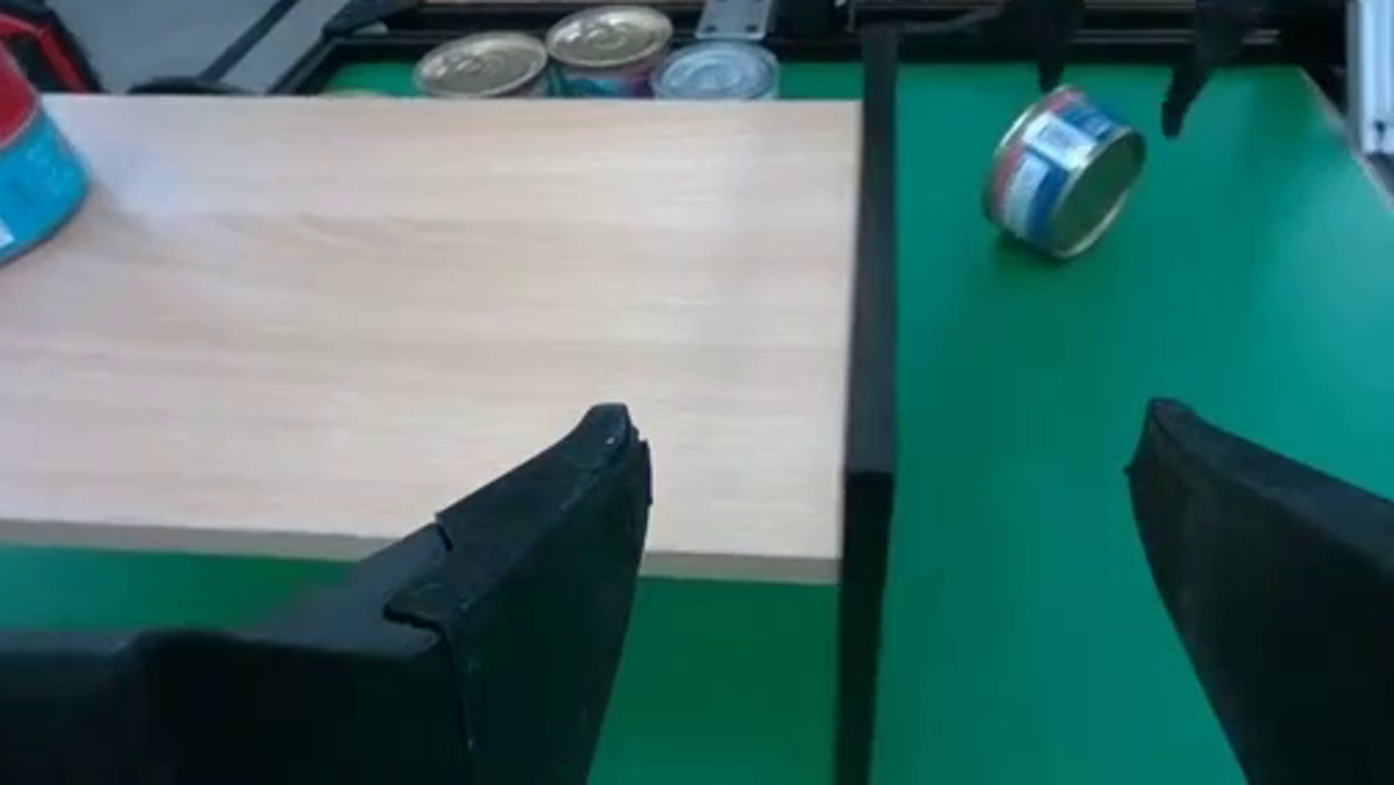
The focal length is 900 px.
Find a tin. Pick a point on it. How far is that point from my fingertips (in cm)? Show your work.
Where the fingertips would meet: at (890, 453), depth ≈ 11.0 cm
Tin: at (723, 70), depth ≈ 59.1 cm
Forward = object depth - fingertip depth = 59.1 - 11.0 = 48.1 cm
Right of the fingertips ≈ -6.6 cm
Down from the fingertips ≈ -17.0 cm
Straight-line distance = sqrt(forward^2 + right^2 + down^2) = sqrt(48.1^2 + (-6.6)^2 + (-17.0)^2) = 51.4 cm
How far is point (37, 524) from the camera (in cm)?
21.4
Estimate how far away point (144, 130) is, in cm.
33.5
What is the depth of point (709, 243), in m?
0.278
